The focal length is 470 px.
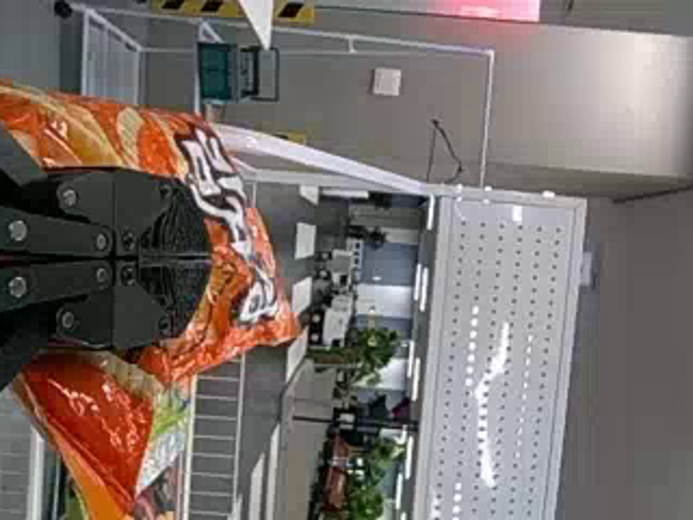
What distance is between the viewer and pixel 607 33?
2.114 metres

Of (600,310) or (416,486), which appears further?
(600,310)

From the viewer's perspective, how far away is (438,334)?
2.024 feet

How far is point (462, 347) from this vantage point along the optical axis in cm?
62.0

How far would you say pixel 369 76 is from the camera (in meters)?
2.200

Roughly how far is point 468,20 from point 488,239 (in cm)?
194.2

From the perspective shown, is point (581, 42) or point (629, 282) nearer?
point (581, 42)

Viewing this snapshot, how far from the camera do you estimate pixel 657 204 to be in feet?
8.018

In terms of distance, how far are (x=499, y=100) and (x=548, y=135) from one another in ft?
0.934

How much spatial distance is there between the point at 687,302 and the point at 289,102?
2.125 metres

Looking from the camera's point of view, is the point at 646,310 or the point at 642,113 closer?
the point at 642,113

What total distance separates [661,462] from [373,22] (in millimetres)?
2570

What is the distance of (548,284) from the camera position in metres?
0.616

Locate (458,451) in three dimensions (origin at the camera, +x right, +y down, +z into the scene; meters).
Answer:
(0.152, 0.261, 0.630)

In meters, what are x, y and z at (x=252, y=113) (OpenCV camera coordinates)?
(-0.446, -0.698, 2.256)

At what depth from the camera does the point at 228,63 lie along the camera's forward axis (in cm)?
172.9

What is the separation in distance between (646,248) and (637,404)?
0.862 metres

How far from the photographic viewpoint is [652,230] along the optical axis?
247.0 cm

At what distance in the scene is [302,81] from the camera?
2227 millimetres

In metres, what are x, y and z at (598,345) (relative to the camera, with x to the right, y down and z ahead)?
(1.641, 0.556, 2.960)

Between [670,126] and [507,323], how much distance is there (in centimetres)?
209.5

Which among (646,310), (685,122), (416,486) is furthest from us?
(646,310)

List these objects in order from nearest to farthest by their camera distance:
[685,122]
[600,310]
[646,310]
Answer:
[685,122]
[646,310]
[600,310]
